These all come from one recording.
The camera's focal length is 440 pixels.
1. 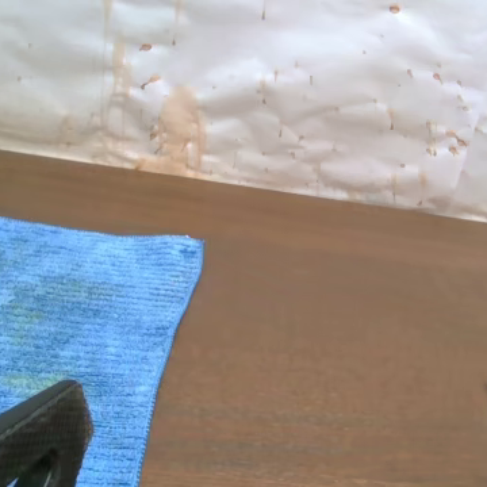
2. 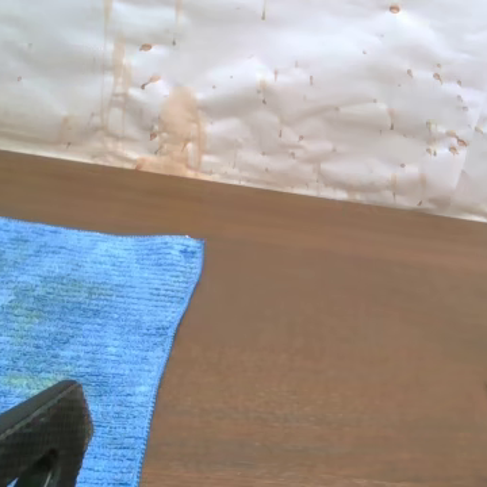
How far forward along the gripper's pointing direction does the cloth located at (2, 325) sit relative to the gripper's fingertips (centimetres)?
17.4 centimetres
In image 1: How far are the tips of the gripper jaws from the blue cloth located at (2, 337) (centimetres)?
29.6 centimetres
